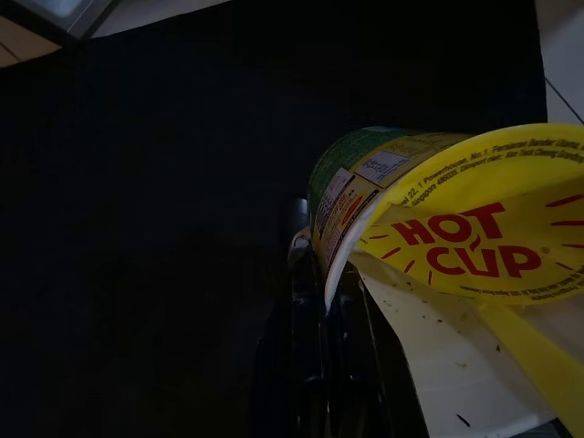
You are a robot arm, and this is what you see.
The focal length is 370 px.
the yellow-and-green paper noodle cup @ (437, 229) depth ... 135 millimetres
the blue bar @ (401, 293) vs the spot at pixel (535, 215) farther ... blue bar not visible
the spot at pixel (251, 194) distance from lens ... 609 millimetres
